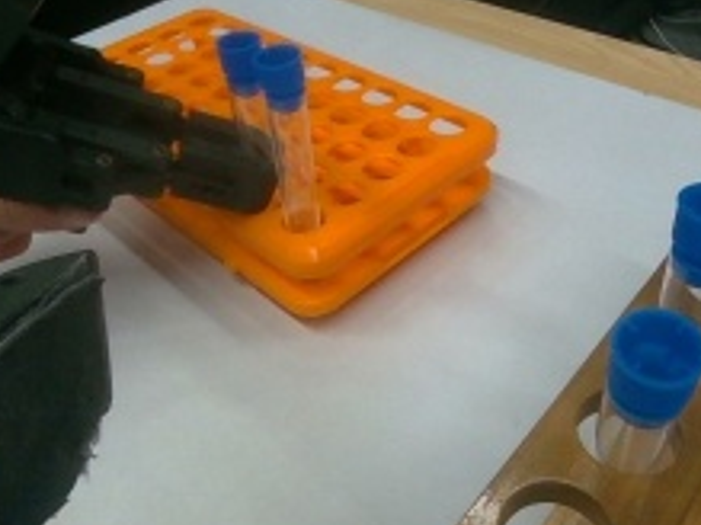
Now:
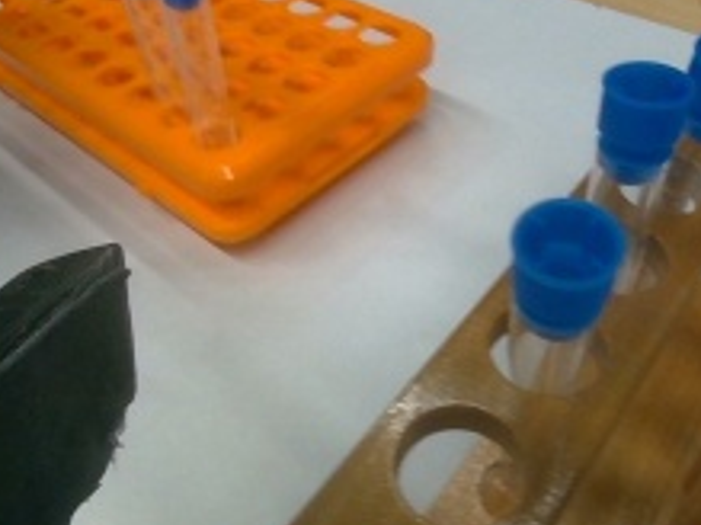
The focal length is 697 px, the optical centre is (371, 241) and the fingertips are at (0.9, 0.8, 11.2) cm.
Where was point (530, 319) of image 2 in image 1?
[624, 410]
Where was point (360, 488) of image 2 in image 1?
out of view
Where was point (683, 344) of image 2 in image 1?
out of view
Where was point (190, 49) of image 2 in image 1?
[290, 146]
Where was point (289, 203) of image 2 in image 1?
[365, 280]
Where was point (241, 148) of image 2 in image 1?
[325, 231]
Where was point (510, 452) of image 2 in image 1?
out of view
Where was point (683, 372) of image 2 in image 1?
out of view
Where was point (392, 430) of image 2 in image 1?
[495, 502]
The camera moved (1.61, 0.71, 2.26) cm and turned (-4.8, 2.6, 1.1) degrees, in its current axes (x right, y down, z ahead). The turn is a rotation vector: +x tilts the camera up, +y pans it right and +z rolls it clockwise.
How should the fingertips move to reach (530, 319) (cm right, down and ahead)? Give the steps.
Same point in image 1: (624, 410)
Lens distortion: small
Corrected for the turn = (624, 410) rotated by (4.8, -2.6, -1.1) degrees = (588, 343)
Parallax in x = 588 - 530 = 58 px
Pixels from centre = 588 - 371 = 217 px
Depth = (focal length · move right - pixels from centre · move ahead) / parallax = (697 · 1.61 - 217 · 2.26) / 58 = (1122.17 - 490.42) / 58 = 631.75 / 58 = 10.9 cm
Right of the camera = (x - centre x) · depth / focal length = (530 - 371) · 10.9 / 697 = 2.5 cm
Down from the camera = (y - centre y) · depth / focal length = (319 - 241) · 10.9 / 697 = 1.2 cm
Offset = (right, down, depth) - fingertips = (2.5, 1.2, 10.9) - (0.9, 0.8, 11.2) = (1.6, 0.4, -0.3) cm
Would closing now pinch that exact spot? yes
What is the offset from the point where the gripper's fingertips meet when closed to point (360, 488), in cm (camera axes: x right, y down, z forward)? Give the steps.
Same point in image 1: out of view, so can't triangulate
Estimated depth ≈ 11.8 cm
Right of the camera = (x - centre x) · depth / focal length = (360 - 371) · 11.8 / 697 = -0.2 cm
Down from the camera = (y - centre y) · depth / focal length = (488 - 241) · 11.8 / 697 = 4.2 cm
Offset = (right, down, depth) - fingertips = (-0.2, 4.2, 11.8) - (0.9, 0.8, 11.2) = (-1.1, 3.4, 0.6) cm
Would closing now pinch that exact spot? no
